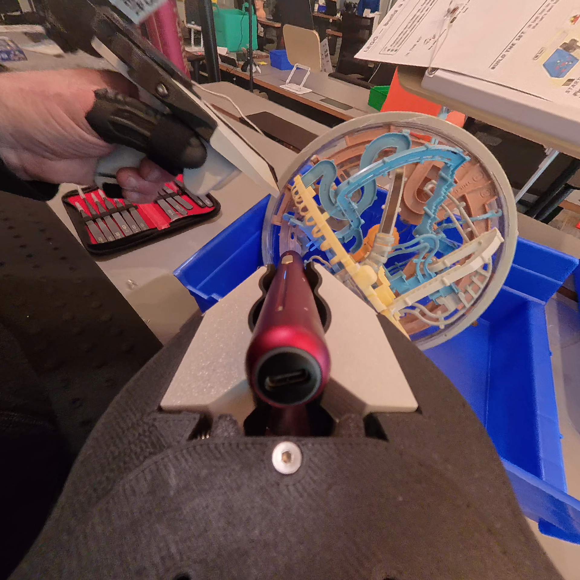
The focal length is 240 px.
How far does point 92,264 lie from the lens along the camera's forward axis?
280mm

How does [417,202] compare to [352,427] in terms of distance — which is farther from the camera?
[417,202]

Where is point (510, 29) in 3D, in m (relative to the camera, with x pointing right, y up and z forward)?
(0.246, 0.291, 0.271)

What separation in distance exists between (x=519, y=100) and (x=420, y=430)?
0.370 metres

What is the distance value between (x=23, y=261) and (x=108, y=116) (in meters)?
0.224

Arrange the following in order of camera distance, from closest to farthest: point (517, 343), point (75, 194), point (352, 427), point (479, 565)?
point (479, 565)
point (352, 427)
point (517, 343)
point (75, 194)

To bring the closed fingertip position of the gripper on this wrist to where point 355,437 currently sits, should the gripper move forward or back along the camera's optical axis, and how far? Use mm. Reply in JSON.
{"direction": "back", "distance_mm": 99}

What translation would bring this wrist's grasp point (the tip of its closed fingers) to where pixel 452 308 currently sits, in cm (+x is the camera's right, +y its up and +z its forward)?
(12.0, -2.8, 2.8)

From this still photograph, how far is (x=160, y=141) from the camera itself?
0.168 metres

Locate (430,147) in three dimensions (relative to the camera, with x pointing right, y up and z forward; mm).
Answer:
(88, 90, 153)

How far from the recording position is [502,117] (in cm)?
27.8

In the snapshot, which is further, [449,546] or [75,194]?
[75,194]

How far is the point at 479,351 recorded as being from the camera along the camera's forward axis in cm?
26.8

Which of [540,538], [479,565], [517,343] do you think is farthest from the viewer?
[517,343]

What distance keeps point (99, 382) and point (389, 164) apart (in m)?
0.273

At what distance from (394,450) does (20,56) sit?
7.218 feet

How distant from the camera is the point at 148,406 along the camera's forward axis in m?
0.062

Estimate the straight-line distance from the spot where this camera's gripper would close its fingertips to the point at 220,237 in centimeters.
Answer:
7.9

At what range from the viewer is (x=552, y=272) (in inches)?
9.01

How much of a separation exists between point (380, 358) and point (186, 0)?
12.151 feet

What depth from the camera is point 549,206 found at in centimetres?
112.9

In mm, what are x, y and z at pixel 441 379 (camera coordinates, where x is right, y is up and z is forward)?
(44, -26, 70)

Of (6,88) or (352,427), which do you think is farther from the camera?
(6,88)

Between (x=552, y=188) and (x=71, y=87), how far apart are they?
150.1 cm

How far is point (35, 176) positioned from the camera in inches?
7.34

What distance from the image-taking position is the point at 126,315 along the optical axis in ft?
0.799

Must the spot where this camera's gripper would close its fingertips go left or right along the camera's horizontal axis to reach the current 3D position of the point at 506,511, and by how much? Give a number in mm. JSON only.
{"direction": "right", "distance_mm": 40}
